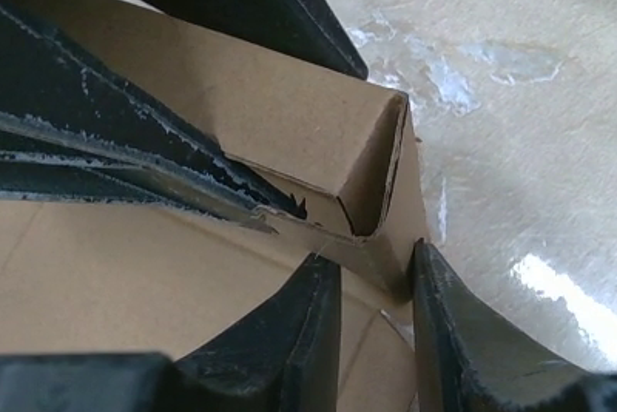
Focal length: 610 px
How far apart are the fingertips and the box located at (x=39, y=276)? 4.9 inches.
